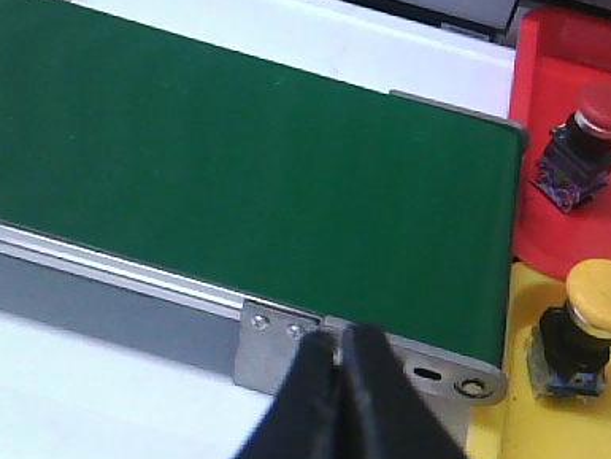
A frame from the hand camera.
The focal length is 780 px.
- depth to the surface at <451, 377> (millimeters): 325
- camera-to-surface at <142, 410> distance (millimeters): 365
- est. distance the surface at <257, 362> to the surface at <451, 377> (millimeters): 88
- the surface at <257, 362> range from camera (millimeters): 359
- the surface at <29, 404> ↔ the surface at <380, 221> distance (millimeters): 176
- depth to the surface at <34, 272> (millimeters): 403
- distance from camera to the surface at <380, 221> (millimeters): 363
- the surface at <10, 245> distance to camera (millimeters): 340
